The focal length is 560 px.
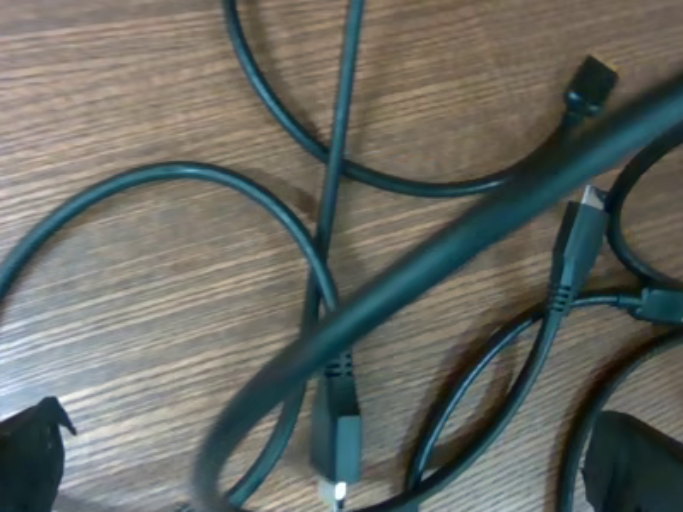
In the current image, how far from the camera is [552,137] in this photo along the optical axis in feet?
0.711

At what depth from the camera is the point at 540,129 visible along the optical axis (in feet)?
0.711

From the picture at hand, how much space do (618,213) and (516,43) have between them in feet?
0.256

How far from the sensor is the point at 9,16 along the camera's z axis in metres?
0.188

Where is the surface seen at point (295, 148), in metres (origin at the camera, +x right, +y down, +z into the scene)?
(-0.017, -0.039, 0.199)

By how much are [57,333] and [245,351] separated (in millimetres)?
60

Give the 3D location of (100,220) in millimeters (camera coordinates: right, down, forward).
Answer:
(-81, -12, 184)

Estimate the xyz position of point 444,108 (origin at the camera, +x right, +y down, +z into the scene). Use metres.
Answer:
(0.039, -0.057, 0.211)

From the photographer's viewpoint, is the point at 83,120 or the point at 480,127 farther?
the point at 480,127

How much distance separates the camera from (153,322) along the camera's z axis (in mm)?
182

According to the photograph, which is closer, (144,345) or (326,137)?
(144,345)

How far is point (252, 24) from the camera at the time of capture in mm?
203

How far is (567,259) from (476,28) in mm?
99

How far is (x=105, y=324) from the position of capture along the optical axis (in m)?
0.180

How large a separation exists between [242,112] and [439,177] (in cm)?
7.6

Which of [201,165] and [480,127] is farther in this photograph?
[480,127]

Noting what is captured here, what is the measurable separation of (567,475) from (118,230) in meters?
0.176

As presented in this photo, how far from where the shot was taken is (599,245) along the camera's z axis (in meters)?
0.195

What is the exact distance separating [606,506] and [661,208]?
0.537ft

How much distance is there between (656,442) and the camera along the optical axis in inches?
3.20

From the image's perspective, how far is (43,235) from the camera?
0.586 ft
